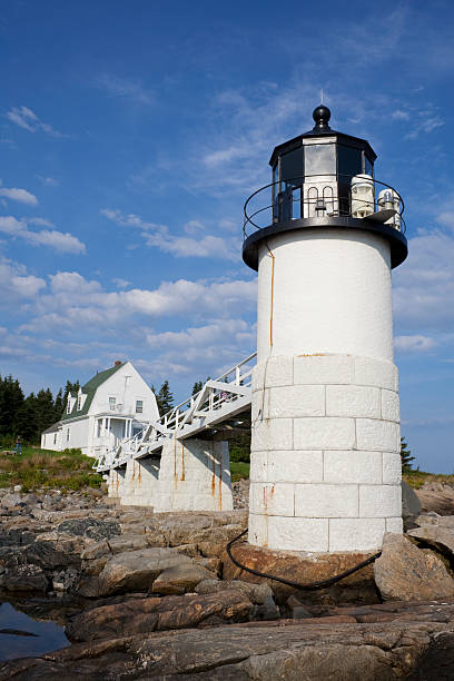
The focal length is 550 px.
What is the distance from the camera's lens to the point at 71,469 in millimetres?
39812

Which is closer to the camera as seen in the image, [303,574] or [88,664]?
[88,664]

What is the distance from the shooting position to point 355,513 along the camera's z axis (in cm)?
929

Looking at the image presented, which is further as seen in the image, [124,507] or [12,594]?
[124,507]

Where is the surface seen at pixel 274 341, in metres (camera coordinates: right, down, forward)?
(0.91, 0.01, 10.52)

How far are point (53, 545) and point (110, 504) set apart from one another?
16.0 meters

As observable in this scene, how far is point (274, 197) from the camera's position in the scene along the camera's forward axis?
11.9m

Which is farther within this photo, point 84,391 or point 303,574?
point 84,391

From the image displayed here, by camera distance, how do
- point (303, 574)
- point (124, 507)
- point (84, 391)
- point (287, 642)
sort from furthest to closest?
1. point (84, 391)
2. point (124, 507)
3. point (303, 574)
4. point (287, 642)

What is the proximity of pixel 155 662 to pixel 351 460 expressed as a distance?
510 centimetres

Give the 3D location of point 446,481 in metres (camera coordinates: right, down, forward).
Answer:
(15.14, 9.70, 37.75)

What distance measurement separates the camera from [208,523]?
43.8 feet

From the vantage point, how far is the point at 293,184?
37.2 ft

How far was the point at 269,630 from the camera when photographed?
6.07 meters

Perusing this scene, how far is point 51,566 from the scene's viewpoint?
450 inches

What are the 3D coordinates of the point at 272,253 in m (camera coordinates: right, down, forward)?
(0.90, -1.75, 10.98)

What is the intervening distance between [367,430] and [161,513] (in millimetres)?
11317

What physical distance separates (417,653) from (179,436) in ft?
48.2

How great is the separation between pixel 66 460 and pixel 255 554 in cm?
3523

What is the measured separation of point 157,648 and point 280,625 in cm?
161

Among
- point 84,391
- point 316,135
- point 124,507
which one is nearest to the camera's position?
point 316,135

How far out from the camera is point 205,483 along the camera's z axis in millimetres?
20109

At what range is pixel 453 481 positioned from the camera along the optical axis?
124 feet
